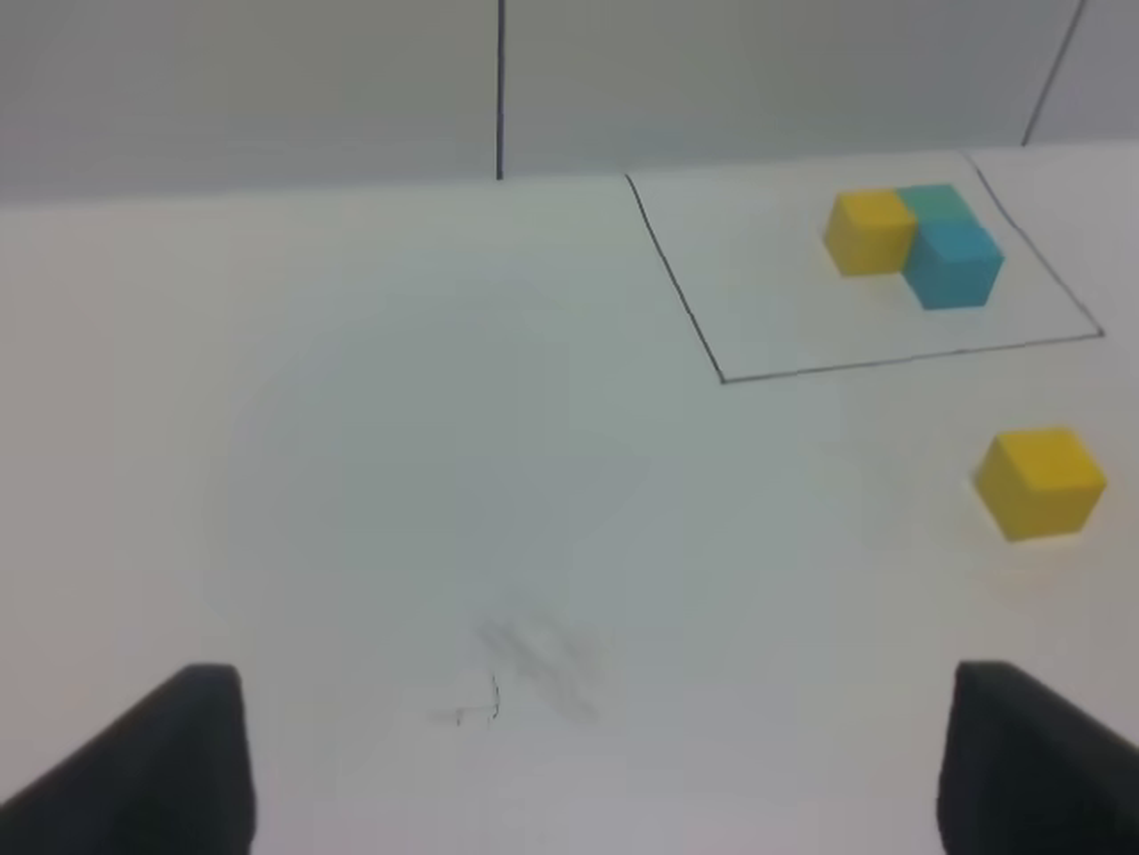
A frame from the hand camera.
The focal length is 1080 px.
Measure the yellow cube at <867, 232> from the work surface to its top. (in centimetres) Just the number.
3.0
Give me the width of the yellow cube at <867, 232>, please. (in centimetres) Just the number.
5.4
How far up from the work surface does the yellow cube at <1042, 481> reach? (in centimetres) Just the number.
2.9
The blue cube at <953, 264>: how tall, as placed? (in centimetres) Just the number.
3.0
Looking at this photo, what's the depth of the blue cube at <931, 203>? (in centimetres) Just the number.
66.3
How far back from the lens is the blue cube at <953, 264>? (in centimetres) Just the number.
62.5
